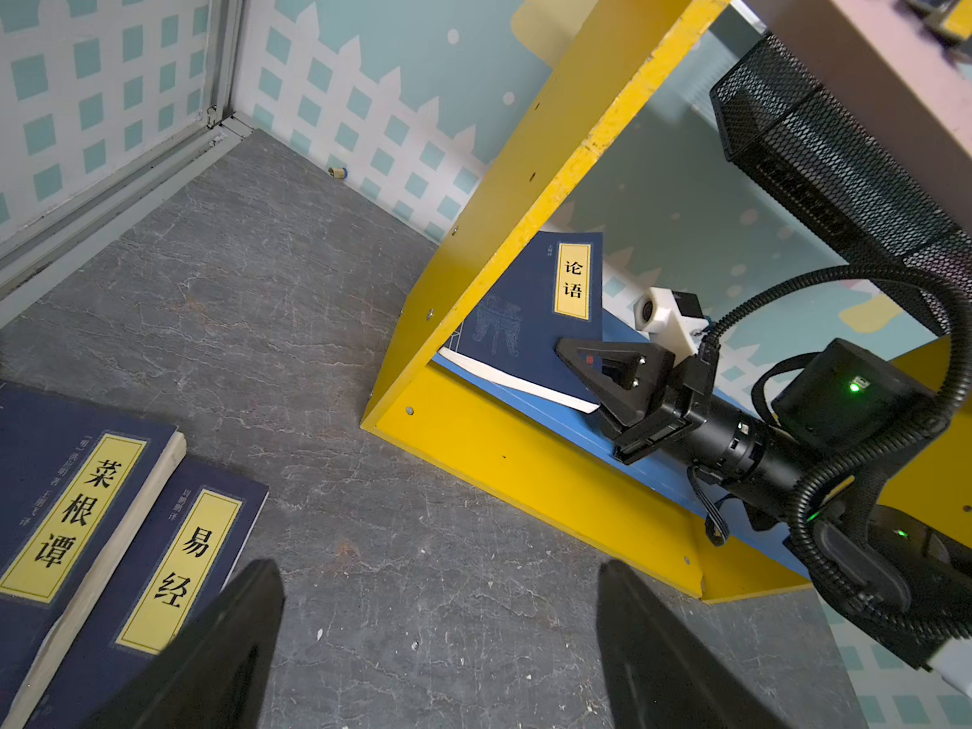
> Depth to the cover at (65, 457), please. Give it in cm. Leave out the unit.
26.5
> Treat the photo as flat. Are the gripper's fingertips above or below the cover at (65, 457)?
below
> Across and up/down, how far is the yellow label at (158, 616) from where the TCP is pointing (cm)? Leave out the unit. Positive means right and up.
-17.2, -16.5
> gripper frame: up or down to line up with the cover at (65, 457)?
down
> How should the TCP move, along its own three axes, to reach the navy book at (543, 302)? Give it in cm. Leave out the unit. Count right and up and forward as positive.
+10.0, -3.6, +27.8
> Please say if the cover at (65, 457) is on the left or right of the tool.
left
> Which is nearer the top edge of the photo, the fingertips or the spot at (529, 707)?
the fingertips
